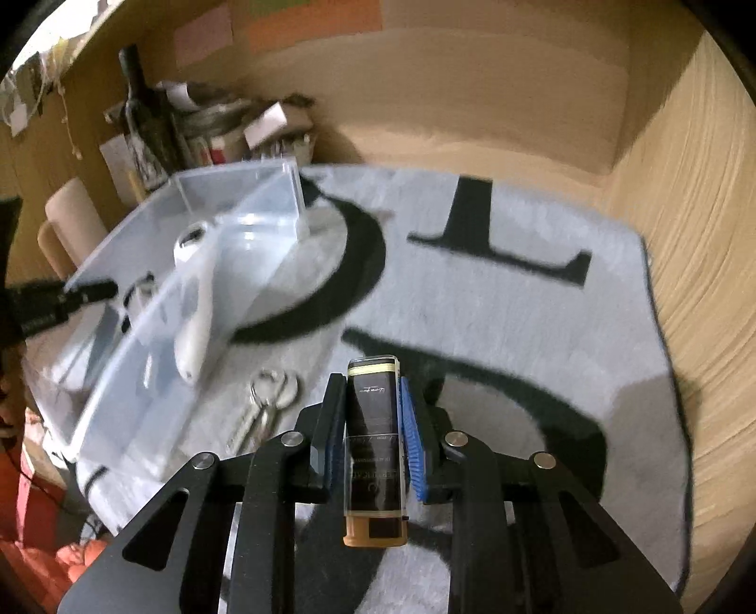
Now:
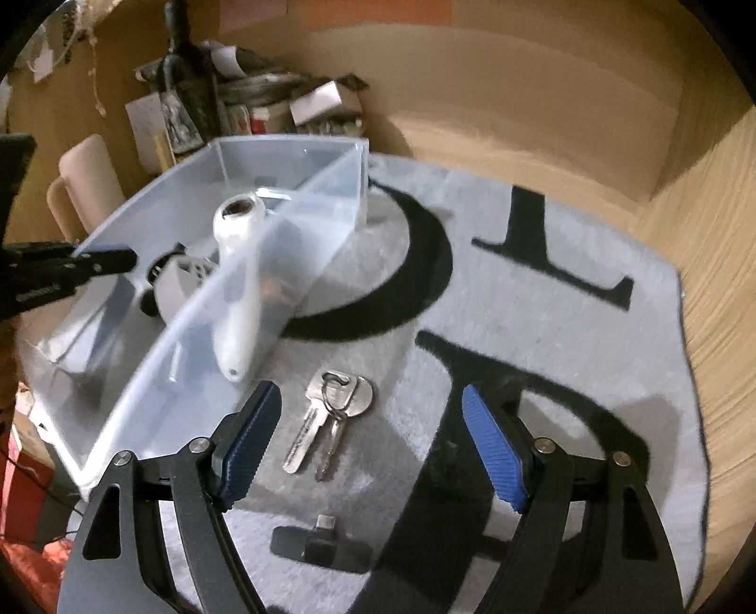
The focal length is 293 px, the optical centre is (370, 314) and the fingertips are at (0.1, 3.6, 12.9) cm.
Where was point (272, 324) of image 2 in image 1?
[222, 333]
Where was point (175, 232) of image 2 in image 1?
[148, 261]
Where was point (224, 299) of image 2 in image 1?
[180, 313]
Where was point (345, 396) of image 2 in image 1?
[275, 391]
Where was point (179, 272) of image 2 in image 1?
[142, 296]
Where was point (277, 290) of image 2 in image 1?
[226, 303]
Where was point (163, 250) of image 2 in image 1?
[136, 278]
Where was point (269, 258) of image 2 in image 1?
[218, 274]
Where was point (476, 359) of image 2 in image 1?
[399, 348]
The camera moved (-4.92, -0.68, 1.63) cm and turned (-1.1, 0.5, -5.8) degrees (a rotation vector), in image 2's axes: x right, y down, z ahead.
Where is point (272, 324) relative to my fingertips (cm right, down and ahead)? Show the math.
Match in image 1: (222, 333)
Lens distortion: too large to triangulate
Estimated depth ~ 16.7 cm
Right of the camera ~ -5.8 cm
Down from the camera ~ 0.6 cm
From the fingertips = (right, down, depth) - fingertips = (-5.8, 0.6, 16.7) - (0.1, 3.6, 12.9) = (-5.9, -3.0, 3.8) cm
Is that point where the fingertips would close? no
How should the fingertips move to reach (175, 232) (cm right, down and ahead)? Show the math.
Match in image 1: (148, 261)
Lens distortion: too large to triangulate
Estimated depth ~ 21.8 cm
Right of the camera ~ -17.9 cm
Down from the camera ~ -7.5 cm
From the fingertips = (right, down, depth) - fingertips = (-17.9, -7.5, 21.8) - (0.1, 3.6, 12.9) = (-18.0, -11.1, 8.9) cm
Is that point where the fingertips would close? no
